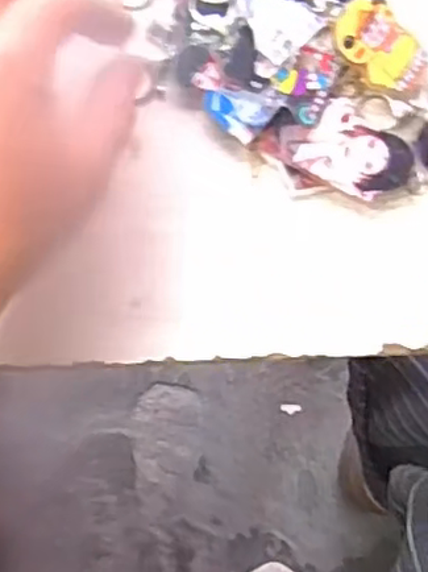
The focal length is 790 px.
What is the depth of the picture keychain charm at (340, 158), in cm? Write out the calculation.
Edges: (268, 144), (416, 175)
Physical span: about 6.7 cm
Apparent span = sqrt((416 - 268)^2 + (175 - 144)^2) = 151 px
Depth = focal length * physical span / apparent span = 790 * 6.7 / 151 = 35.1 cm
